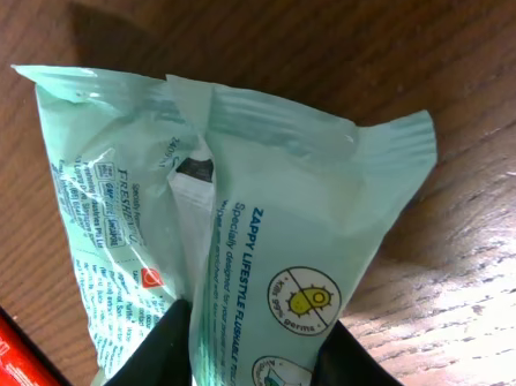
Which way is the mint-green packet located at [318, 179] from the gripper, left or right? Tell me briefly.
Right, judging by the image.
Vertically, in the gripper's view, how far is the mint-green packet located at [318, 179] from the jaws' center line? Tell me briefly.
About 43 millimetres up.
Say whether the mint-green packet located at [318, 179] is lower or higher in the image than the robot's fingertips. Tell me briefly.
The mint-green packet located at [318, 179] is higher in the image.
